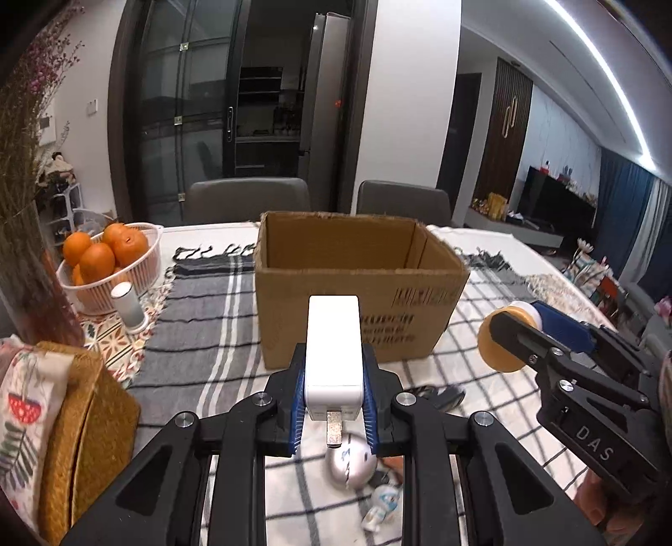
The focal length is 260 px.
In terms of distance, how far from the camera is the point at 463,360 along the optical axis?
0.347 meters

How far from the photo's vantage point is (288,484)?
19.5 centimetres

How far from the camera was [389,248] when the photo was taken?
0.391 metres

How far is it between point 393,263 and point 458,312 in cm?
16.5

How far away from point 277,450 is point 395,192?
0.849m

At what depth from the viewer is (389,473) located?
20.9 cm

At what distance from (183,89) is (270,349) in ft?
5.279

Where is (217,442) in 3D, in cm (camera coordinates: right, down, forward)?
(-3.5, 4.7, 6.1)

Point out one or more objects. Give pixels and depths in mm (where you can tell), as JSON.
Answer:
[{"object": "jar", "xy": [495, 355], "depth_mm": 130}, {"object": "open cardboard box", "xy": [358, 290]}, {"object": "silver ball", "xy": [350, 462], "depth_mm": 198}, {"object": "small white cylinder", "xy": [127, 307], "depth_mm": 293}, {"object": "woven tissue holder", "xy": [76, 424]}, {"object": "white power adapter", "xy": [334, 348], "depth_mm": 102}]

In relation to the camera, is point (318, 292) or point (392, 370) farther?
point (392, 370)

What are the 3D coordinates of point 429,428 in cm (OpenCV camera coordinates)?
(2.7, 4.1, 6.2)

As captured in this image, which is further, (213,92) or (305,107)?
(305,107)

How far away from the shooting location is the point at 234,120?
3.921 feet

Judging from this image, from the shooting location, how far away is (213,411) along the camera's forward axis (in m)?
0.247

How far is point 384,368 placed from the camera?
0.330 metres

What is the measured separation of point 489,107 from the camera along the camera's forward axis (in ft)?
6.385

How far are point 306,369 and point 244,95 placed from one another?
12.457 ft

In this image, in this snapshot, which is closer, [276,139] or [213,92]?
[213,92]
